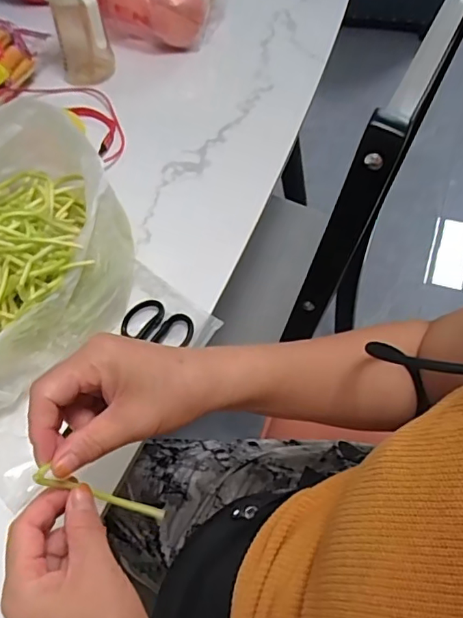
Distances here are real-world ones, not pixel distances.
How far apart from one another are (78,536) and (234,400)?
0.122 m

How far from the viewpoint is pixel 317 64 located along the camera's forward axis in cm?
81.3

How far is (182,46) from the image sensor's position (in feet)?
2.732

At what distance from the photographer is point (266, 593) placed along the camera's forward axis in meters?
0.347

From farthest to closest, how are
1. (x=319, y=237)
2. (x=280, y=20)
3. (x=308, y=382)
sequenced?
(x=319, y=237)
(x=280, y=20)
(x=308, y=382)

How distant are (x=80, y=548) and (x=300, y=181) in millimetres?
910

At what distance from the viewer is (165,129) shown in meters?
0.890

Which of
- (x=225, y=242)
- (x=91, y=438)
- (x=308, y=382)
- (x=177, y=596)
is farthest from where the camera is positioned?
(x=225, y=242)

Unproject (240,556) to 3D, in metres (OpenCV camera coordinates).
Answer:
(0.007, 0.193, 0.401)

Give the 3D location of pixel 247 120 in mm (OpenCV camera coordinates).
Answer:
(20, -247, 729)

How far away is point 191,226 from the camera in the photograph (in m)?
0.698

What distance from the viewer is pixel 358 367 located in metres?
0.378

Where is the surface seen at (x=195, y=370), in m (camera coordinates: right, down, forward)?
(-0.022, 0.037, 0.316)

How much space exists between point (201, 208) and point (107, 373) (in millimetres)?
426

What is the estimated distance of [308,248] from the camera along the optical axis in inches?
41.02

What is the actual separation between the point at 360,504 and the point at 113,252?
0.325m

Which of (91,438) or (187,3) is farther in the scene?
(187,3)

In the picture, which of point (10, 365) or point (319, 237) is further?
point (319, 237)

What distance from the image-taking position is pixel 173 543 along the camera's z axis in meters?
0.585

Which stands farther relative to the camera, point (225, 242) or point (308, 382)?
point (225, 242)

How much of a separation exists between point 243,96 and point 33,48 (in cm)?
32.4

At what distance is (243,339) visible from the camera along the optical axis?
89.1cm

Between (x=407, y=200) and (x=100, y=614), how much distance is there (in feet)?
5.149
